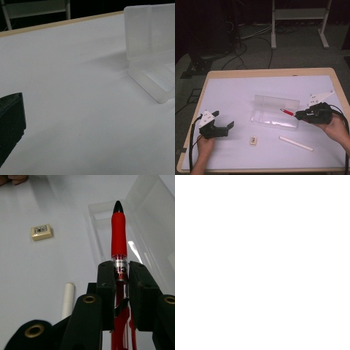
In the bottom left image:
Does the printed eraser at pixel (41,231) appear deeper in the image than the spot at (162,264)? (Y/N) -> Y
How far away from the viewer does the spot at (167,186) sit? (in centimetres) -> 33.1cm
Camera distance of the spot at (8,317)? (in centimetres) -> 22.3cm
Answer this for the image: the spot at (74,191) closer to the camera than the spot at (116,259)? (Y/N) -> N
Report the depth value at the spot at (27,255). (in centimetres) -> 27.4cm
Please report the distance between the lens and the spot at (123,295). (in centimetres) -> 8.8cm
